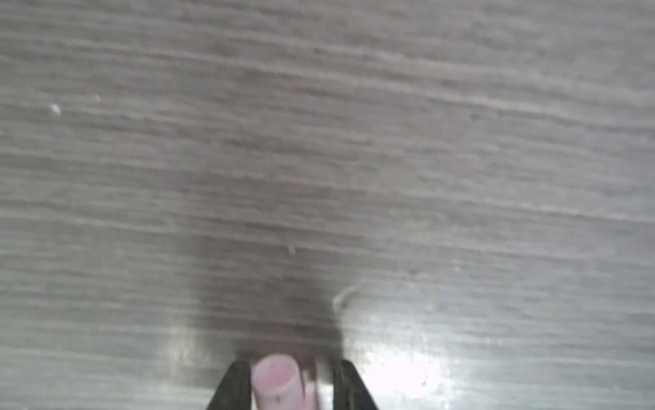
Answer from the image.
Input: the depth at the spot at x=82, y=159 (centimeters)? Roughly is fine.
Output: 8 centimeters
Input: Please report the distance between the lens and the spot at x=187, y=56. [centimeters] Roughly is fine.
Output: 7 centimeters
Input: does the spot at x=177, y=313 exceed 7.1 centimeters in distance from the camera
Output: yes
